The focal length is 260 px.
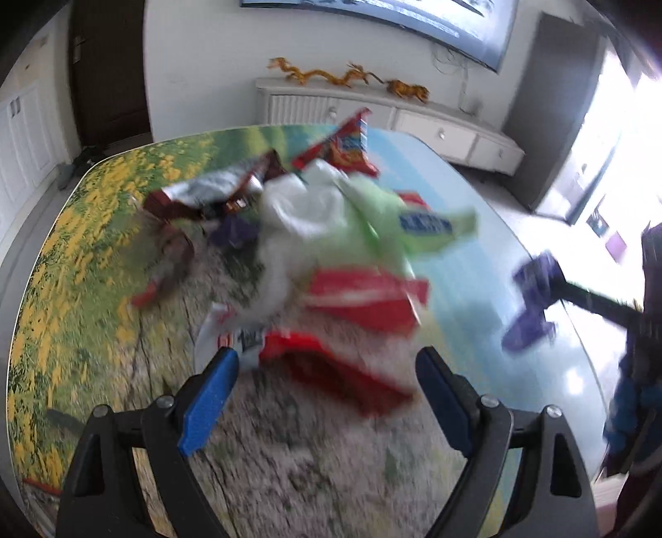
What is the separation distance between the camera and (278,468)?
0.100m

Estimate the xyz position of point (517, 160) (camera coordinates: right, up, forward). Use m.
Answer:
(1.404, 0.873, 1.343)

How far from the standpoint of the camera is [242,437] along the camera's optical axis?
0.352 ft

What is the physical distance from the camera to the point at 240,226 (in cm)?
17.1

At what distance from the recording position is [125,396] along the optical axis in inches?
4.04

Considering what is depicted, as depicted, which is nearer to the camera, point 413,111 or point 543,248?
point 413,111

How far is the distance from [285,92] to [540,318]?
42.65 inches

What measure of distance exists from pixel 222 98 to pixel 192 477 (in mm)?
1415

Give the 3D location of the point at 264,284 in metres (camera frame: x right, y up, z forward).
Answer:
(-0.040, -0.003, 0.157)

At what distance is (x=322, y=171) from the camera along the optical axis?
169 mm

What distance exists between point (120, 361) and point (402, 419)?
0.578 feet

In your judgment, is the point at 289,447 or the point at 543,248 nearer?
the point at 289,447

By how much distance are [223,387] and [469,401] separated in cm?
9.1

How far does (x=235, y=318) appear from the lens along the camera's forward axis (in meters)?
0.148

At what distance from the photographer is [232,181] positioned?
0.462 feet

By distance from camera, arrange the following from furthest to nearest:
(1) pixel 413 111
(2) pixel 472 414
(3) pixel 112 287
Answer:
(1) pixel 413 111
(3) pixel 112 287
(2) pixel 472 414

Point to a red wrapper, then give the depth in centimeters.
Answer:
(331, 368), 13.3 centimeters

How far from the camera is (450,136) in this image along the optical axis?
1.151 meters
